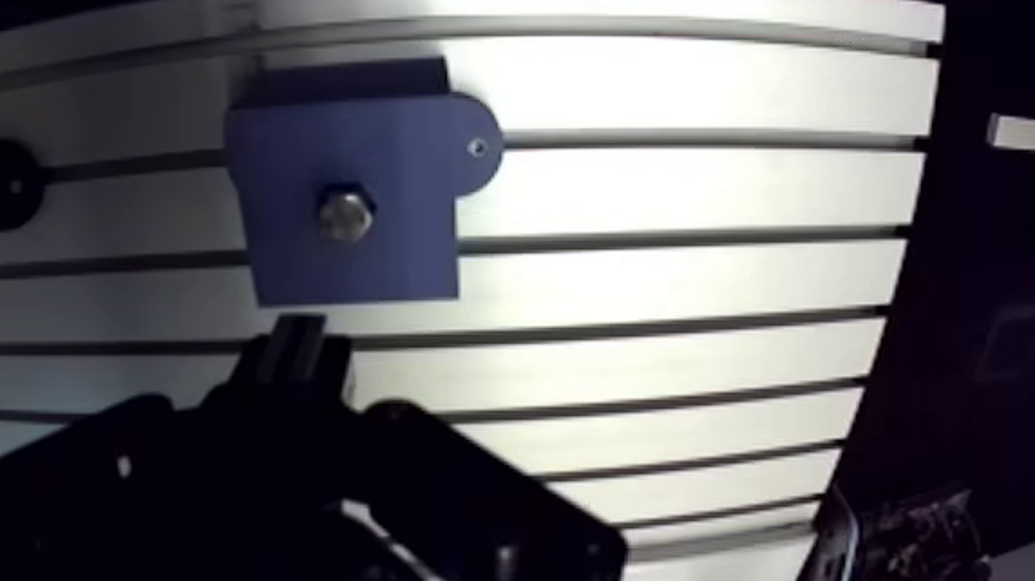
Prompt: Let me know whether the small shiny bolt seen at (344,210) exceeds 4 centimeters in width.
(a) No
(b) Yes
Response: (a) No

